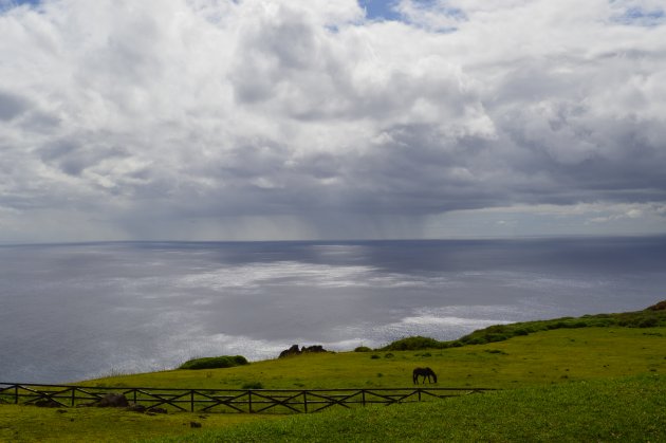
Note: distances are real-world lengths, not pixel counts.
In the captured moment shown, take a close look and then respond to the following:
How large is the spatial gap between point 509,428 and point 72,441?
2465 centimetres

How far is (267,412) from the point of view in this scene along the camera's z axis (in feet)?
121

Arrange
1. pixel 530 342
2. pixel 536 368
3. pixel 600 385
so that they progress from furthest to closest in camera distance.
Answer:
pixel 530 342
pixel 536 368
pixel 600 385

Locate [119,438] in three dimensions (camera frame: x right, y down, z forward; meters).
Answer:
(-12.64, 12.86, 28.03)

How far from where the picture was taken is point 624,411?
89.4ft

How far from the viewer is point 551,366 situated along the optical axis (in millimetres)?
52812

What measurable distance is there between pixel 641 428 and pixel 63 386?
132 feet

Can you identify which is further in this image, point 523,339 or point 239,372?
point 523,339

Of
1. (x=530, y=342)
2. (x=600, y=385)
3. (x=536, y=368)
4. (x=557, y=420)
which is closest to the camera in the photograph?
(x=557, y=420)

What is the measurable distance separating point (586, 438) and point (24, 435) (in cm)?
3123

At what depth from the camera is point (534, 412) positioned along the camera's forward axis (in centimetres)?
2817

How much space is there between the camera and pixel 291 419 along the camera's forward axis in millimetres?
29906

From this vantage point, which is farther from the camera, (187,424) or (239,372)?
(239,372)

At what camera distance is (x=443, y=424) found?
88.1 ft

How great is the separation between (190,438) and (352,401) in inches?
598

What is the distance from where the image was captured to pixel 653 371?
4566 centimetres

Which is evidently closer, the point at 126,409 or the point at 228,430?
the point at 228,430

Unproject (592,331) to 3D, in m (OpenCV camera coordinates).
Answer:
(42.53, 18.02, 77.44)

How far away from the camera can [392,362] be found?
199 ft

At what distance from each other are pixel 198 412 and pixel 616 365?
43.2 m

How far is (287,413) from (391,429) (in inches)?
496

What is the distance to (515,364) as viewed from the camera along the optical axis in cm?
5581

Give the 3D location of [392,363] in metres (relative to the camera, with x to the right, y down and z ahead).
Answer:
(7.56, 17.94, 59.84)
